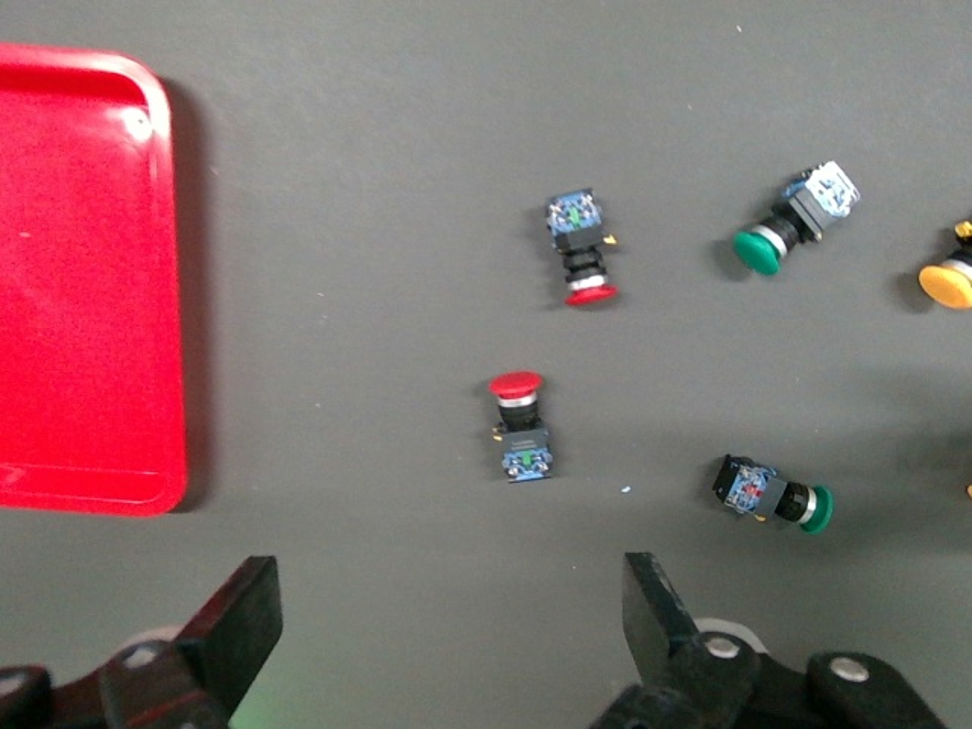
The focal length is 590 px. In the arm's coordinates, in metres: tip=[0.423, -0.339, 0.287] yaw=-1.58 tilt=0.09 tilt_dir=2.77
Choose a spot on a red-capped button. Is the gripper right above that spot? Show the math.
Red-capped button: at (511, 386)
Where the gripper would land: (489, 386)
Gap right in the picture ≈ 0.016 m
Gap up in the picture ≈ 0.005 m
Picture right, in the arm's axes = (cos(yaw), sin(yaw)) = (cos(-1.58), sin(-1.58)) = (-0.009, -1.000)
Picture up, in the arm's axes = (-sin(yaw), cos(yaw)) = (1.000, -0.009)
Move = gap right × picture right + gap up × picture up = 0.016 × (-0.009, -1.000) + 0.005 × (1.000, -0.009) = (0.005, -0.016) m
Target = tip + move = (0.423, -0.339) + (0.005, -0.016) = (0.428, -0.355) m
Length of the move = √(0.005² + (-0.016)²) = 0.017 m
Lined up (within 0.02 m)? 0.017 < 0.02, so yes
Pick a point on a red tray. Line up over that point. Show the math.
Red tray: at (93, 429)
Where the gripper would land: (489, 386)
Gap right in the picture ≈ -0.319 m
Gap up in the picture ≈ -0.030 m
Picture right, in the arm's axes = (cos(yaw), sin(yaw)) = (cos(-1.58), sin(-1.58)) = (-0.009, -1.000)
Picture up, in the arm's axes = (-sin(yaw), cos(yaw)) = (1.000, -0.009)
Move = gap right × picture right + gap up × picture up = -0.319 × (-0.009, -1.000) + (-0.030) × (1.000, -0.009) = (-0.027, 0.319) m
Target = tip + move = (0.423, -0.339) + (-0.027, 0.319) = (0.396, -0.020) m
Length of the move = √((-0.027)² + 0.319²) = 0.320 m
Lined up before moving (within 0.02 m)? 0.320 ≥ 0.02, so no
